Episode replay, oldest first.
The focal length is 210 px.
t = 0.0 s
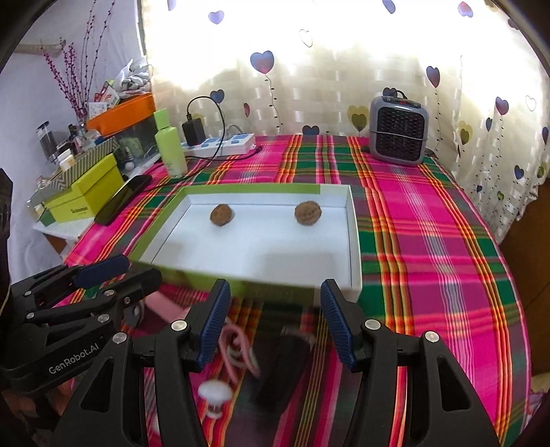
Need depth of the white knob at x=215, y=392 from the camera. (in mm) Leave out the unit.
113
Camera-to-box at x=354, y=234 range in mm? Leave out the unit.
199
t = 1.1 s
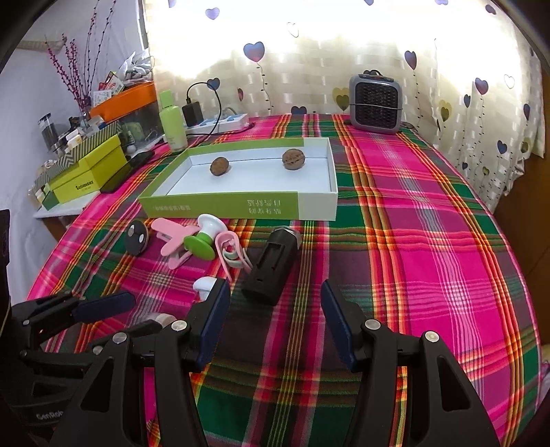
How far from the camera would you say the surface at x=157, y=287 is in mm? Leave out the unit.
175
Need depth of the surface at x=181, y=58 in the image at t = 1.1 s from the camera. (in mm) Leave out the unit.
470
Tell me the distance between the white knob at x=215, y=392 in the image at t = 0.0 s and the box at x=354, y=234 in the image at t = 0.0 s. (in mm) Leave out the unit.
185
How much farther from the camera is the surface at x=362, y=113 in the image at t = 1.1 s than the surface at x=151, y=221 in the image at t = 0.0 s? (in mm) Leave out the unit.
63
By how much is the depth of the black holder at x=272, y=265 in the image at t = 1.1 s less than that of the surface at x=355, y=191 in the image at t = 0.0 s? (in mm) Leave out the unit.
137
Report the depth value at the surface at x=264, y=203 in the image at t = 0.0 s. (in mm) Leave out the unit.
290
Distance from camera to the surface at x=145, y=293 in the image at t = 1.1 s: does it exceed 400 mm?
no
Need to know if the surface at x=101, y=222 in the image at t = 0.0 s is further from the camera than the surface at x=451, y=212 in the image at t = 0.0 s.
yes
